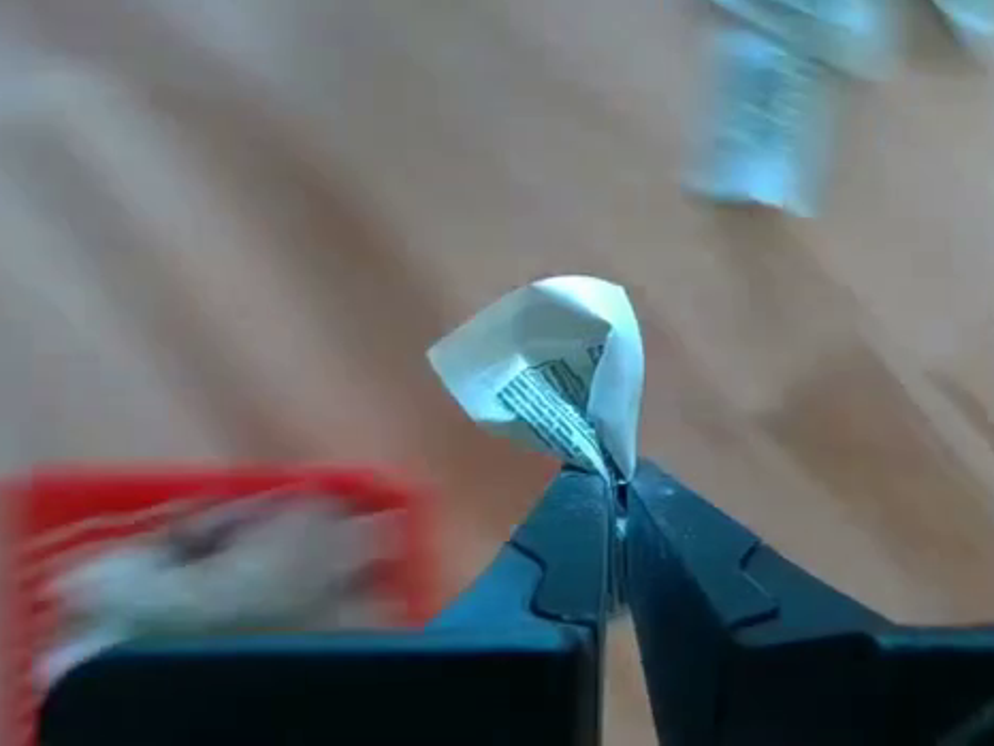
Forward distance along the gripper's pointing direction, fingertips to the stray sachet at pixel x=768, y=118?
103 mm in the pointing direction.
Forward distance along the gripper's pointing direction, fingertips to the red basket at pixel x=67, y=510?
51 mm in the pointing direction.
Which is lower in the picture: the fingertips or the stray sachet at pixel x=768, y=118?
In the picture, the fingertips appear lower than the stray sachet at pixel x=768, y=118.
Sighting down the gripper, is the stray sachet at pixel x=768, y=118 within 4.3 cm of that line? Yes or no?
No.
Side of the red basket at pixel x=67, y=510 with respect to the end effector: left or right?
The red basket at pixel x=67, y=510? left.
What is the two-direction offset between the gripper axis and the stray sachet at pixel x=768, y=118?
The gripper should go 47 mm to the right and 53 mm up.
